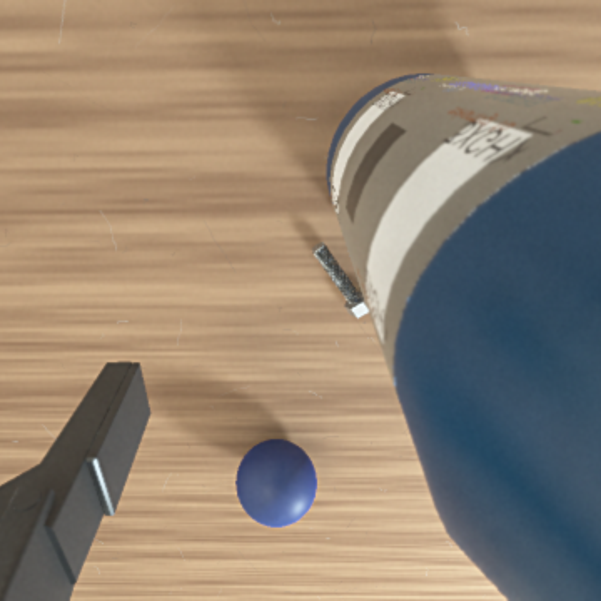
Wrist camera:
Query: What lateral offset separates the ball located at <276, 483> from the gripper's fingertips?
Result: 0.016 m left
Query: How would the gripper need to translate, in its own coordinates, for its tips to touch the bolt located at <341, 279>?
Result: 0.009 m right, 0.007 m up, 0.055 m forward
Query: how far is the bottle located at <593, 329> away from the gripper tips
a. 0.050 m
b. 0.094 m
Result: b
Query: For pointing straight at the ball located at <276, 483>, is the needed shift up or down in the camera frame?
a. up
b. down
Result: b
